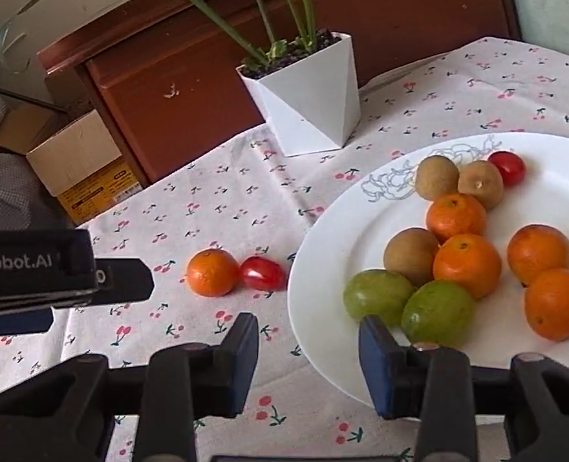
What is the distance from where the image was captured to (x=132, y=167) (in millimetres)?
473

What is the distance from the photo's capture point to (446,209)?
9.23 inches

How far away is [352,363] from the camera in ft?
0.675

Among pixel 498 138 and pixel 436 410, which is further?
pixel 498 138

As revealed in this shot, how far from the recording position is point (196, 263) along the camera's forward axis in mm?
293

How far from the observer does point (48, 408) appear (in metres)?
0.075

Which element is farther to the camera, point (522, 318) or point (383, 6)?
point (383, 6)

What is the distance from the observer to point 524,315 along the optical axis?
19.4 centimetres

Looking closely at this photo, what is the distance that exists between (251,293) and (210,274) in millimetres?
27

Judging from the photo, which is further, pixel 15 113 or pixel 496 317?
pixel 15 113

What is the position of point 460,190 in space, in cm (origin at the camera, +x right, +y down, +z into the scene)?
(9.7, -2.2, 25.4)

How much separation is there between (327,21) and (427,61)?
116 millimetres

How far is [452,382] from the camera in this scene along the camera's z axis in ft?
0.261

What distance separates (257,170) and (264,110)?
5.7cm

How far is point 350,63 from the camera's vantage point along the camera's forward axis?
1.215 ft

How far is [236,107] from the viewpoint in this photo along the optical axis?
0.457 metres

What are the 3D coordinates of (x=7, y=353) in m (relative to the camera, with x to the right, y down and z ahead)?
(-0.221, 0.099, 0.330)

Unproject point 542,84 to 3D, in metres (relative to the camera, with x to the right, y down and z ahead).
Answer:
(0.214, -0.121, 0.347)

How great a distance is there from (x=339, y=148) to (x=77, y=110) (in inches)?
20.84

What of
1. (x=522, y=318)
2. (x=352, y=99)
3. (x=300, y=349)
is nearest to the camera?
(x=522, y=318)

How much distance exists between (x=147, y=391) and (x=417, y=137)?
328 millimetres

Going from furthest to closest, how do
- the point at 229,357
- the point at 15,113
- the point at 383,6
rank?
the point at 15,113 → the point at 383,6 → the point at 229,357
